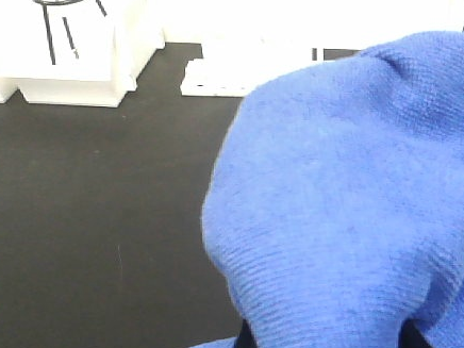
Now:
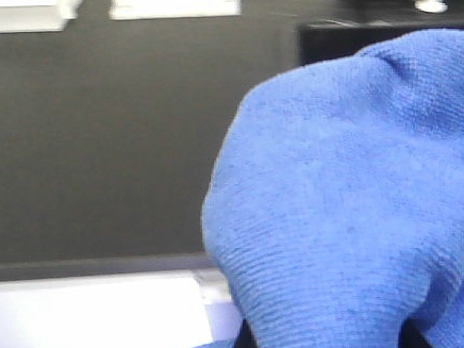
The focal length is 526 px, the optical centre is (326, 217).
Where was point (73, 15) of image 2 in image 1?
[135, 87]
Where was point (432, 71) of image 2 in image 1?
moved
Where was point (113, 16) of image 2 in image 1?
[185, 91]
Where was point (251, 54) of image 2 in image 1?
hidden
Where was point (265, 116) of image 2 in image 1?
moved
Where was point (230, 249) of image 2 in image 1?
moved
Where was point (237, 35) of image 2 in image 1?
hidden
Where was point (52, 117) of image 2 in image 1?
[85, 255]
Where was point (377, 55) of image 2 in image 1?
moved
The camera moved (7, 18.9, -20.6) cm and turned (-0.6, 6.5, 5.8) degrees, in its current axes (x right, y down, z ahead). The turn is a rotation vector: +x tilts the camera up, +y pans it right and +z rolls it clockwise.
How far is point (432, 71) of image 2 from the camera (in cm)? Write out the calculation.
Match in image 1: it moved, so can't triangulate
Estimated depth: about 13.0 cm
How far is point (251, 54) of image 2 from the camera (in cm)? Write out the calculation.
Match in image 1: hidden, so can't triangulate
Estimated depth: about 83.2 cm
